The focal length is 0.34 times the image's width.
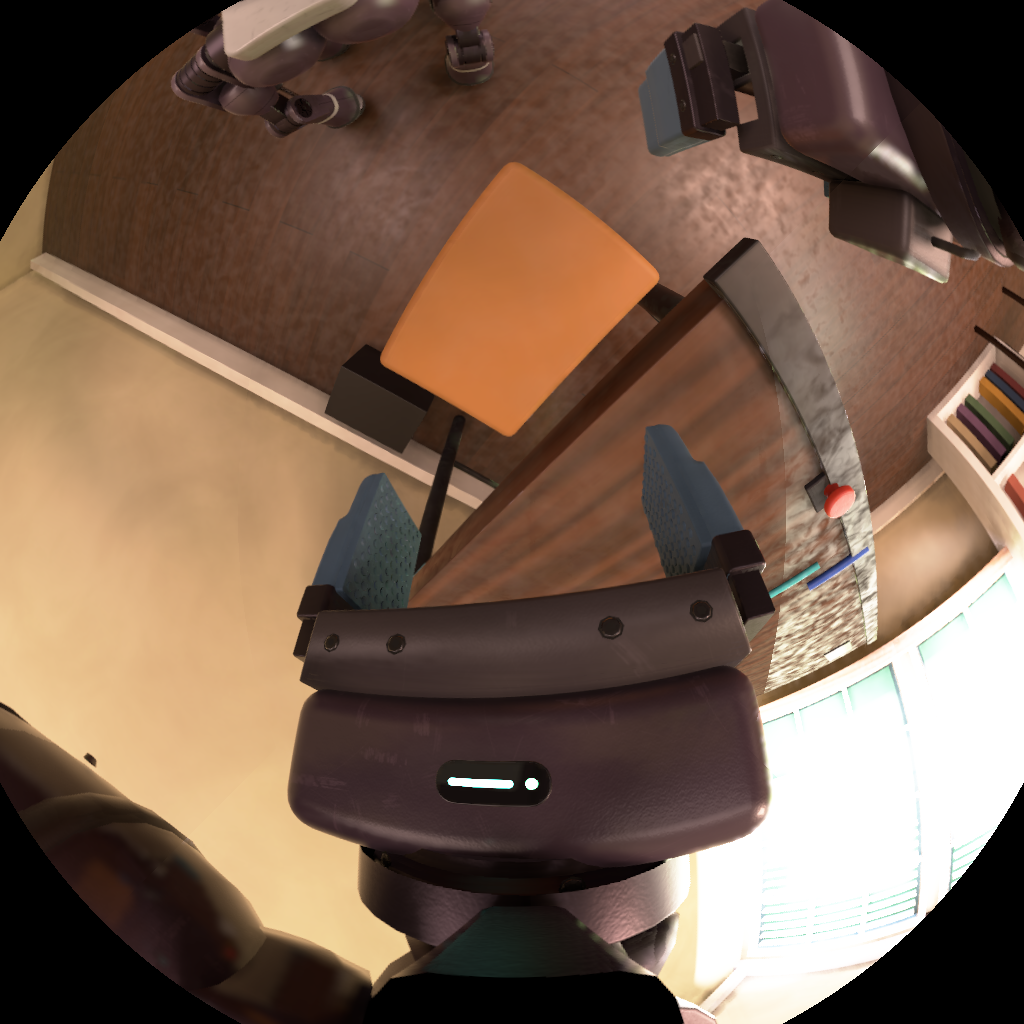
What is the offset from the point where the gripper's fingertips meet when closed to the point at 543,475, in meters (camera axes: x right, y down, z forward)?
(0.025, -0.023, 0.177)

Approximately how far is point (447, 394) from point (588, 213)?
131 mm

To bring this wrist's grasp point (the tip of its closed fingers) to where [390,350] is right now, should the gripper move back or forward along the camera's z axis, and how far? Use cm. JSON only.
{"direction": "forward", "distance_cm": 4.8}

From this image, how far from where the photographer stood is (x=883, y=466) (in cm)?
108.5

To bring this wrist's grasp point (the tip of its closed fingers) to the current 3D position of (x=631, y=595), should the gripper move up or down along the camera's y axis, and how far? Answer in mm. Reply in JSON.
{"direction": "down", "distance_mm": 26}

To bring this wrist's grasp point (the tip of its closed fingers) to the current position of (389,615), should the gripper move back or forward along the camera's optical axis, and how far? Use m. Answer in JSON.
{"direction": "back", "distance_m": 0.059}

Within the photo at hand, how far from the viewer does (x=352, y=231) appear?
2.212 ft

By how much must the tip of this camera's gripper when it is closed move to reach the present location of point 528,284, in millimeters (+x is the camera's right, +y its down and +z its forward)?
(6, -106, 20)

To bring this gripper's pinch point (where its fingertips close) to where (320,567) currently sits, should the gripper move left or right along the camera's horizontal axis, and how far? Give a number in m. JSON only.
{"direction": "left", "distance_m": 0.062}

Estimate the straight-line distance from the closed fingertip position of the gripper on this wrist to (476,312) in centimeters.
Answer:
10.3

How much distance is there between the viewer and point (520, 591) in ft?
1.481

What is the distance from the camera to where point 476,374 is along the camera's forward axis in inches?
7.49

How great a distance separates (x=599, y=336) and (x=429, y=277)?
0.096m

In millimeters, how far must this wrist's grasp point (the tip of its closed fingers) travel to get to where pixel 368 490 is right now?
56

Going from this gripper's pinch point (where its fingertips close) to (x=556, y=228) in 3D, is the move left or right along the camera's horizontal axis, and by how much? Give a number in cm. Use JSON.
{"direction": "right", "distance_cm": 1.9}

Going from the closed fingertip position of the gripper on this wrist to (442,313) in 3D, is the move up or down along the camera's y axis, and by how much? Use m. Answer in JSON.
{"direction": "up", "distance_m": 0.096}

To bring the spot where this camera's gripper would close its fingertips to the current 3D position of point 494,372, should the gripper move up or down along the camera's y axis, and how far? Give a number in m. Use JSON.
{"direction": "up", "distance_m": 0.070}

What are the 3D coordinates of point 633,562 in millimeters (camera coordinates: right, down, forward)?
(145, 60, 397)

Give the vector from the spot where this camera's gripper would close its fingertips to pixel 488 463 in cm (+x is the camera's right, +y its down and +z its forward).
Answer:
(-8.9, -16.9, 114.3)

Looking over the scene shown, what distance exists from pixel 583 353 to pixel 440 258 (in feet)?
0.306
